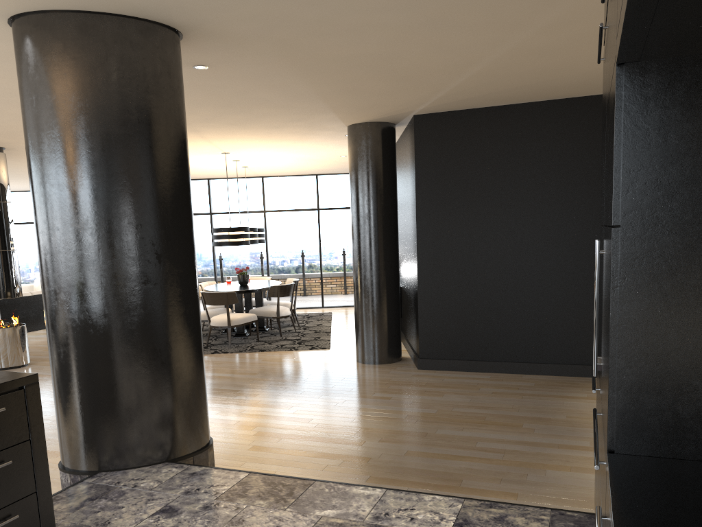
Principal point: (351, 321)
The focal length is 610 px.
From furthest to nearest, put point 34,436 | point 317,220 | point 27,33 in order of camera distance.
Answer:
point 317,220
point 27,33
point 34,436

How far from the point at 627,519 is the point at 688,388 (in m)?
0.38

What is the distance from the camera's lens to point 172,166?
3.52 meters

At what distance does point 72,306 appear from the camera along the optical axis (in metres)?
3.37

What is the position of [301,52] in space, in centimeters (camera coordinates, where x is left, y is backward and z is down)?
(33, -404, -179)

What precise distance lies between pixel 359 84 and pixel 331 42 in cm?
115

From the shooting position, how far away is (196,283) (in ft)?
12.3

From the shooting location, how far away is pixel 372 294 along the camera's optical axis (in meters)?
6.96

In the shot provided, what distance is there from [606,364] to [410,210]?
570 centimetres

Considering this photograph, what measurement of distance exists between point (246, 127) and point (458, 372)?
11.7ft

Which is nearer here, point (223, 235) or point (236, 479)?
point (236, 479)

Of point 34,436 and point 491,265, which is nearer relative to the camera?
point 34,436

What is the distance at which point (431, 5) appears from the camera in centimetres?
328

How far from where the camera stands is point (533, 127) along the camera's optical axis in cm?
596

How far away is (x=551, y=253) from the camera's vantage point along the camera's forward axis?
607cm

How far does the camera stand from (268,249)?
41.1ft

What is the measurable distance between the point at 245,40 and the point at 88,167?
1.28 m

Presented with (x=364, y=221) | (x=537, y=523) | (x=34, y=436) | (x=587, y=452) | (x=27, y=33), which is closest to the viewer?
(x=34, y=436)

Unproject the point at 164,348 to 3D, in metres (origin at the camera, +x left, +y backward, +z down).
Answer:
(1.09, -3.56, 0.16)

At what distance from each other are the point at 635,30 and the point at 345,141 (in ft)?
24.0

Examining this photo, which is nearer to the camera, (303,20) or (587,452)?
(303,20)

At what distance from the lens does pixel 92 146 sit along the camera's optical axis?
3265 millimetres

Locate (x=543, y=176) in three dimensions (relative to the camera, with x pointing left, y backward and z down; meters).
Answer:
(-1.90, -5.99, -1.43)
